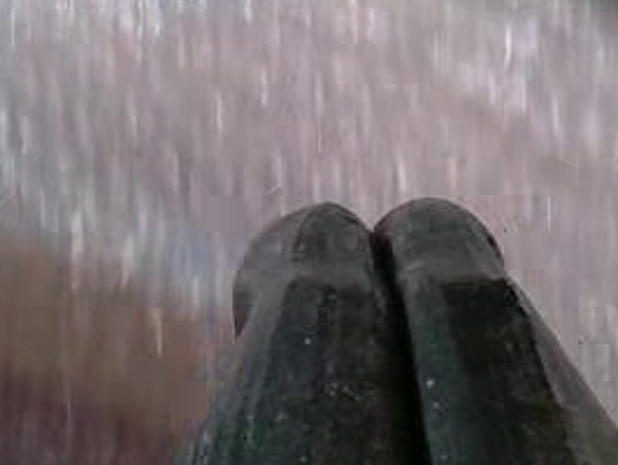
In three-dimensional space, how far apart are the spot at [454, 461] and the spot at [317, 389]? They're about 1.0 cm apart.
In this picture, how far from the camera is the spot at [454, 461]? The depth is 6.2 cm.
Which sits in front relative to the camera, the spot at [317, 389] or the spot at [3, 173]? The spot at [317, 389] is nearer.
What's the distance to the spot at [340, 345] from the camera position? It's 6.7 cm away.
Give the depth of the spot at [375, 356] relative to the camera. Depth: 6.8 cm.
Compute the depth of the spot at [493, 359] in camera coordinates. 6.7 cm or so.
